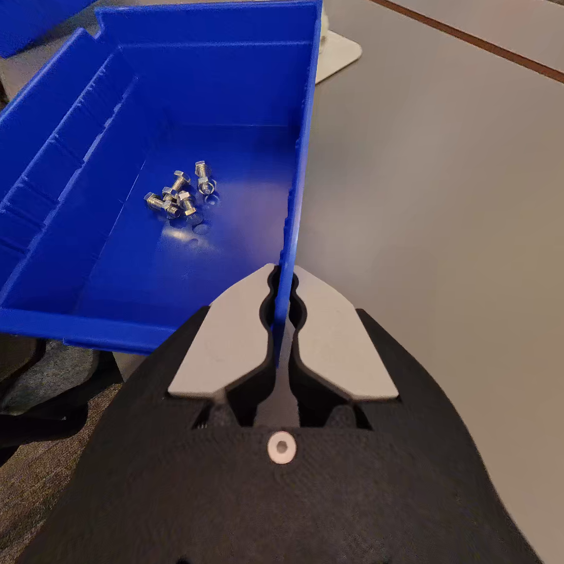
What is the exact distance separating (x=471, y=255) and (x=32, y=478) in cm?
143.9

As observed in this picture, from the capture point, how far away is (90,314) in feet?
0.679

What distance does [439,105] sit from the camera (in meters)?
0.291

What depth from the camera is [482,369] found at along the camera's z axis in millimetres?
175

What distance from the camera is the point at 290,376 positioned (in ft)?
0.271

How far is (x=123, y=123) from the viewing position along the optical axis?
24.4 cm

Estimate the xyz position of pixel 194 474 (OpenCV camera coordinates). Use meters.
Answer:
(-0.017, 0.038, 0.046)

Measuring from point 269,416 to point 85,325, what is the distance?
0.438ft

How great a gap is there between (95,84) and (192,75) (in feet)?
0.303

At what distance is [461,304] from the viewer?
195 millimetres

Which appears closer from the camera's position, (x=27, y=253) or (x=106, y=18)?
(x=27, y=253)

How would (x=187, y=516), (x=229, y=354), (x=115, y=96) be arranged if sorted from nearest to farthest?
(x=187, y=516) < (x=229, y=354) < (x=115, y=96)

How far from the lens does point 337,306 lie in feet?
0.316

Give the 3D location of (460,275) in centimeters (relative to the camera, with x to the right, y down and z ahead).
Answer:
(15.4, -0.5, 20.4)

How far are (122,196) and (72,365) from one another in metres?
0.293

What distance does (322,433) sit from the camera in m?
0.053

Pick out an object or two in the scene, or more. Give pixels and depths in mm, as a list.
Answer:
- carpet [45,457]: 871 mm
- table [427,183]: 246 mm

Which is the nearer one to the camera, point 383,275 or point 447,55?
point 383,275
